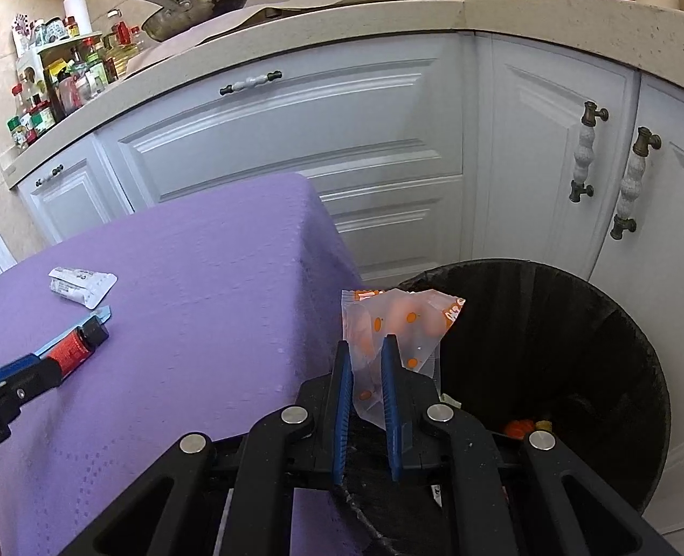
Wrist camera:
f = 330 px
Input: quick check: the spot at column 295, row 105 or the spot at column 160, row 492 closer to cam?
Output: the spot at column 160, row 492
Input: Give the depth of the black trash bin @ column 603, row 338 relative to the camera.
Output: about 8.8in
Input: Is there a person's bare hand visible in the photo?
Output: No, there is no bare hand in view.
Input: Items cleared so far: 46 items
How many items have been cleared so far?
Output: So far, 46 items have been cleared.
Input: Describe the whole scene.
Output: A black gripper with blue inner pads holds a clear plastic wrapper with orange markings over a round black bin. To the left is a surface covered with a purple cloth, with a small white packet and a red and black object on it. White cabinets with a stone-look counter run along the back, and bottles and jars stand at the upper left.
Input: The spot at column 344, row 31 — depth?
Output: about 17.4in
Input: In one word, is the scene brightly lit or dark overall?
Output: Bright
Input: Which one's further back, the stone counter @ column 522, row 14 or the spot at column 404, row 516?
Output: the stone counter @ column 522, row 14
